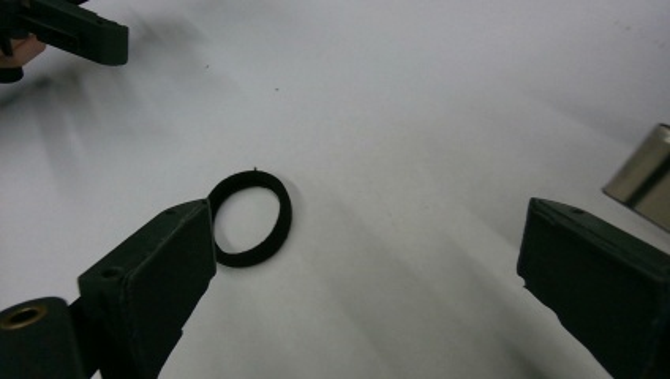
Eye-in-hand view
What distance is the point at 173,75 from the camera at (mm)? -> About 240 millimetres.
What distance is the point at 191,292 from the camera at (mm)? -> About 80 millimetres.
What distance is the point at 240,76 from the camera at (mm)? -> About 221 millimetres.
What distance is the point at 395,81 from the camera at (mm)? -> About 189 millimetres.
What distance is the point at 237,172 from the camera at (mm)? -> About 176 millimetres.
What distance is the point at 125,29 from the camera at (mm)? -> About 175 millimetres.
